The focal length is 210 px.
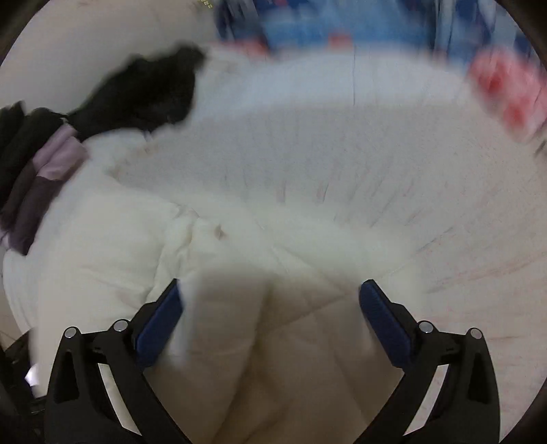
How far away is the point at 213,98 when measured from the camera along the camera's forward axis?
544mm

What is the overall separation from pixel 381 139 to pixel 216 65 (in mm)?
602

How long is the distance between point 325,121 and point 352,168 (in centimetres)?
14.9

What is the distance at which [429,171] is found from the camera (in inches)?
8.15

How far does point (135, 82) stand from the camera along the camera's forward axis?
1.287 feet

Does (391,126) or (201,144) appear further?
(201,144)

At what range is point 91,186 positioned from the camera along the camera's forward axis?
0.334 metres

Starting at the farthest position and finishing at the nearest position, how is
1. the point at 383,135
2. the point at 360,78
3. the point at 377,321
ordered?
the point at 360,78, the point at 383,135, the point at 377,321

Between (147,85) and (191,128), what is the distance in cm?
21.4

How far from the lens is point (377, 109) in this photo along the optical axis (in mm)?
333

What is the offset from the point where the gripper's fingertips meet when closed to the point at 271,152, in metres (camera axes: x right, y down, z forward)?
(0.000, -0.147, 0.193)

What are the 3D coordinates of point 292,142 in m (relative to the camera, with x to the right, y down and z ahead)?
(0.035, -0.129, 0.325)

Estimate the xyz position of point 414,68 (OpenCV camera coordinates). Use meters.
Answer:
(0.394, -0.423, 0.357)

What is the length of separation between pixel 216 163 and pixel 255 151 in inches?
2.78

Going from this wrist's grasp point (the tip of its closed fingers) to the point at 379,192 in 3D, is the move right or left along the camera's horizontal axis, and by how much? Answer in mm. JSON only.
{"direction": "right", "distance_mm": 121}

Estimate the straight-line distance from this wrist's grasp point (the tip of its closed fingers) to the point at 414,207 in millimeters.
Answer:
174

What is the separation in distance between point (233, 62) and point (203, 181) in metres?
0.554

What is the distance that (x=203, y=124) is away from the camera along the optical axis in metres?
0.463

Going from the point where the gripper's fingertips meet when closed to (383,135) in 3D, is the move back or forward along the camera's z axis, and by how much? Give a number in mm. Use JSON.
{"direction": "forward", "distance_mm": 148}

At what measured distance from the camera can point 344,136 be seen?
11.82 inches

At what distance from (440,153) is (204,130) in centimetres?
47.0

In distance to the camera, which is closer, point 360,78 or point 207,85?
point 360,78

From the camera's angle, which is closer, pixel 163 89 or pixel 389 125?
pixel 389 125

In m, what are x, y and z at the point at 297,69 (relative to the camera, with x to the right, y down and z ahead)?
(0.077, -0.436, 0.484)

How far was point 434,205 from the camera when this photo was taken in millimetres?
185

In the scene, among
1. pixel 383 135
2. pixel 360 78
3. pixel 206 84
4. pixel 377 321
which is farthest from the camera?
pixel 206 84

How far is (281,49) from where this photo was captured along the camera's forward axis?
2.039ft
